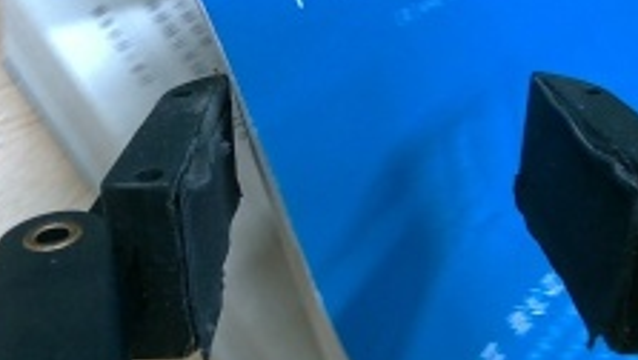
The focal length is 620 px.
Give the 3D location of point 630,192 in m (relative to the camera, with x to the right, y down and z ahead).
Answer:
(0.038, 0.002, 0.074)

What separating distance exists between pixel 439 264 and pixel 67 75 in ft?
0.287

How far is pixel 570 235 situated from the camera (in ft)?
0.293

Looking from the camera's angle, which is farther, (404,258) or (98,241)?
(404,258)

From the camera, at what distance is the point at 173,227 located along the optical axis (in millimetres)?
74

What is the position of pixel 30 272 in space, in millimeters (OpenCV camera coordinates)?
(-30, 10, 67)

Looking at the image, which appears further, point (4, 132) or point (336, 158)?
point (4, 132)

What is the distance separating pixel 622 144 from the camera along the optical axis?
8.0 cm

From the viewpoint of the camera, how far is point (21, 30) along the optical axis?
139 mm

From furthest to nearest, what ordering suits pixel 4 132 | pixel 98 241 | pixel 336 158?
1. pixel 4 132
2. pixel 336 158
3. pixel 98 241

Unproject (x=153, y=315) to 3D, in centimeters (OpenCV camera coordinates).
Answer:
(-2.0, 1.6, 7.7)

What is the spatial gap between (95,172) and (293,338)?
60mm

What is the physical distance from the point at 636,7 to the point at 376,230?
0.133 m

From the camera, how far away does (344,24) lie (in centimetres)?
13.0

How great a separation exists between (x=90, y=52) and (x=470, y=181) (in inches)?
3.46

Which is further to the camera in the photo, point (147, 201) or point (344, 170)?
point (344, 170)

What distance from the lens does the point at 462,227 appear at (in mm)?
134

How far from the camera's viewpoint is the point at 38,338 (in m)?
0.059

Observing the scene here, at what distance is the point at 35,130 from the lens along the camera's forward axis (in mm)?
153

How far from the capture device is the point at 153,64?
13.8cm

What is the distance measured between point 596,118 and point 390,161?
5.0 cm

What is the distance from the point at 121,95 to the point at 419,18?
0.232 ft

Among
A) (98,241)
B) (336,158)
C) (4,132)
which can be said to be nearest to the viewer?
(98,241)
